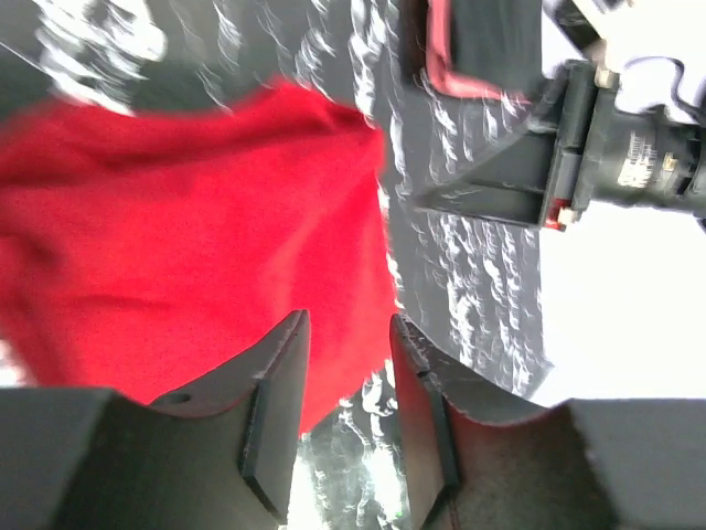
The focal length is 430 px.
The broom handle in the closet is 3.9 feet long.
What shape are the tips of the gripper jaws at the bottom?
They taper to narrow points.
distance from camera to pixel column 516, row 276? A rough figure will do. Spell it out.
twenty-five inches
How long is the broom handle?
The broom handle is 3.9 feet long.
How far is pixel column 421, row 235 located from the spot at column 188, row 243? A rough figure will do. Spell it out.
ten inches
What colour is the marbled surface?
Black with white streaks
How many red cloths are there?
Just one
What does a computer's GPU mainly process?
Graphics and images
